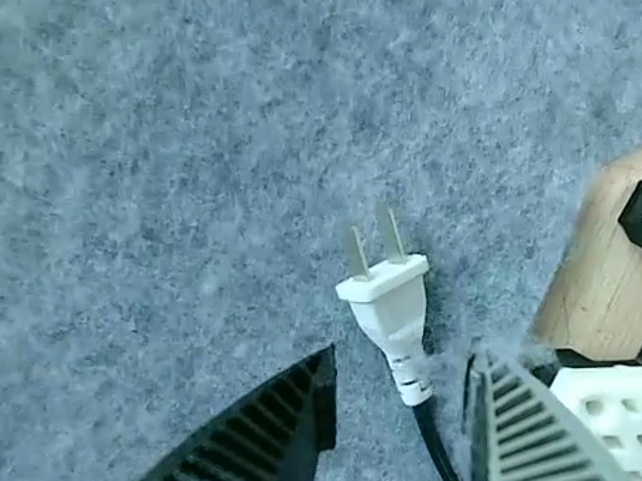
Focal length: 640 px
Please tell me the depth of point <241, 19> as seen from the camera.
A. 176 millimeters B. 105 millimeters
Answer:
A. 176 millimeters
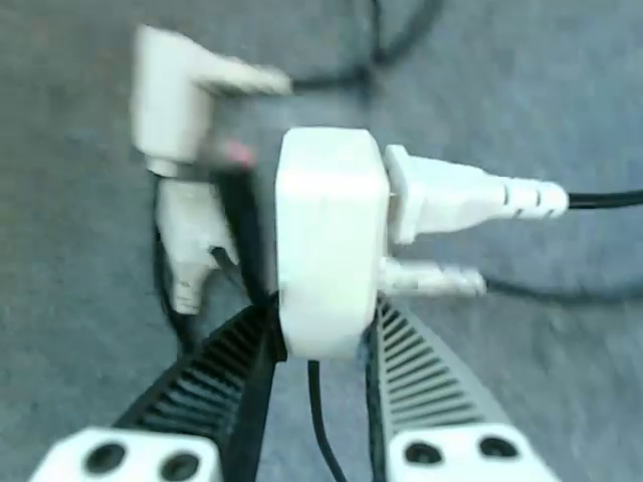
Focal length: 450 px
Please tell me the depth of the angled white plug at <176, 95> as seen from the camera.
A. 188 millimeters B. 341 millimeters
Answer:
A. 188 millimeters
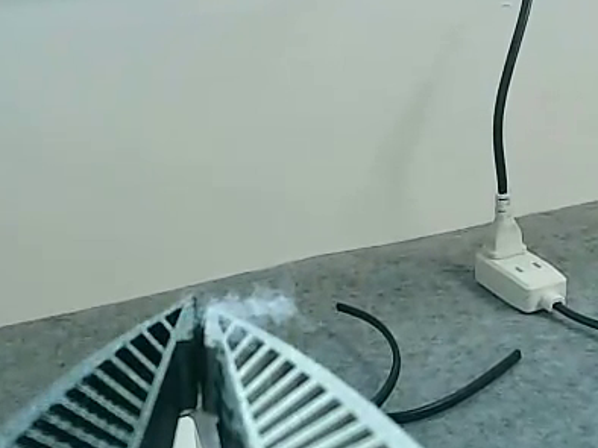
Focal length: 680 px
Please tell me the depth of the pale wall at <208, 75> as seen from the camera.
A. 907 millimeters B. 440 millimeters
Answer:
B. 440 millimeters
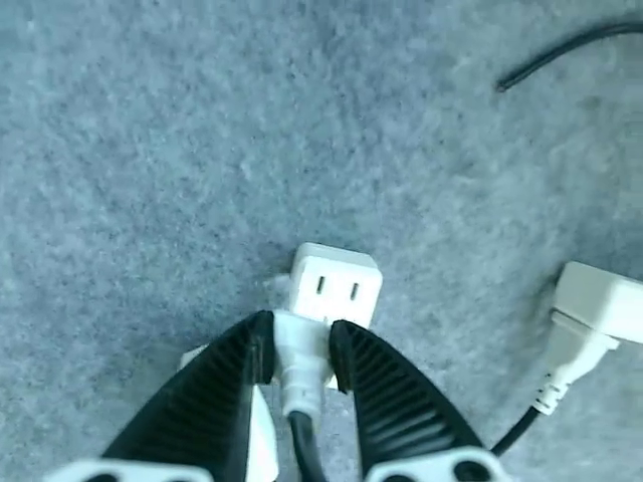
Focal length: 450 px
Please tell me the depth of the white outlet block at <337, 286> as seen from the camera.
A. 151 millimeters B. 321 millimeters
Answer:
A. 151 millimeters
